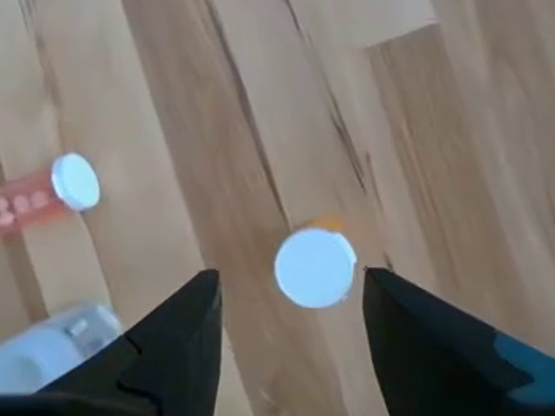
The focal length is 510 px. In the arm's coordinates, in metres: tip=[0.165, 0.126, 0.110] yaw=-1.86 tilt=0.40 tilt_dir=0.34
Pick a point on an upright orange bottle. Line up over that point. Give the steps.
Upright orange bottle: at (316, 268)
Going straight down, the gripper lands at: (327, 250)
Error right in the picture ≈ -0.003 m
Error up in the picture ≈ -0.006 m
Picture right, in the arm's axes = (cos(yaw), sin(yaw)) = (cos(-1.86), sin(-1.86)) = (-0.285, -0.958)
Picture up, in the arm's axes = (-sin(yaw), cos(yaw)) = (0.958, -0.285)
Move = error right × picture right + error up × picture up = -0.003 × (-0.285, -0.958) + (-0.006) × (0.958, -0.285) = (-0.005, 0.005) m
New position = tip + move = (0.165, 0.126) + (-0.005, 0.005) = (0.160, 0.131) m
Length of the move = √((-0.005)² + 0.005²) = 0.007 m
Lined up before the move (within 0.02 m)? 0.007 < 0.02, so yes
